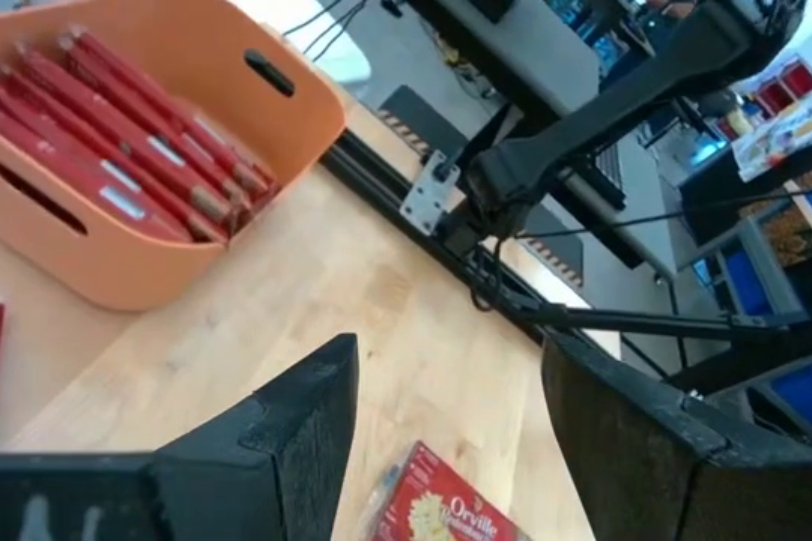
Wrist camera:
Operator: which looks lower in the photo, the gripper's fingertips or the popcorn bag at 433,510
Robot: the popcorn bag at 433,510
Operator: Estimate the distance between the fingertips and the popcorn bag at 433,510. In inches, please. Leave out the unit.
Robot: 13.8
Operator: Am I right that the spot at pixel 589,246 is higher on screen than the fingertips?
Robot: yes
